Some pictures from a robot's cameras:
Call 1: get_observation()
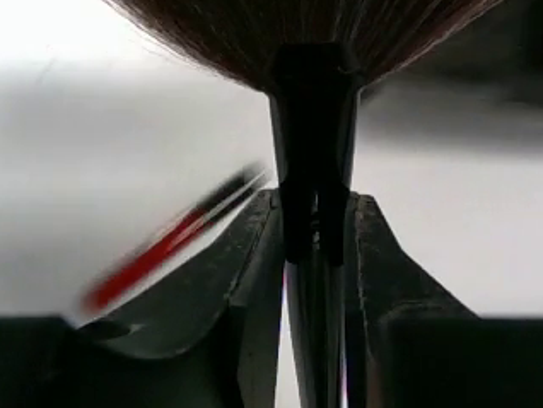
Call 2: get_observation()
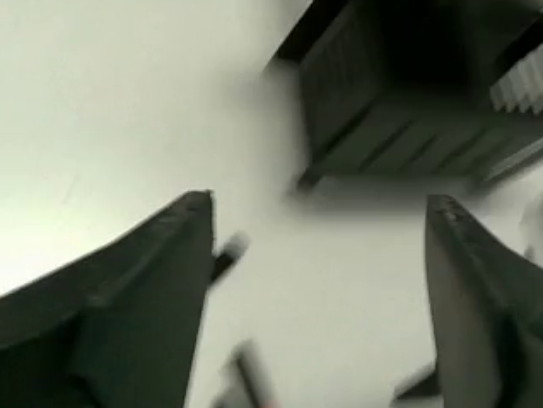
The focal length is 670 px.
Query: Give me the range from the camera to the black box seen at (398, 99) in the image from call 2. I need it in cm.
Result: approx. 37.9 cm
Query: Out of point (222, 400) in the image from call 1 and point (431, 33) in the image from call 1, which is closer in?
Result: point (222, 400) in the image from call 1
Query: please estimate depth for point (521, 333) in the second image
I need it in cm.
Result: approx. 7.2 cm
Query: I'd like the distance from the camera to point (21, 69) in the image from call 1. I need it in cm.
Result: approx. 30.5 cm
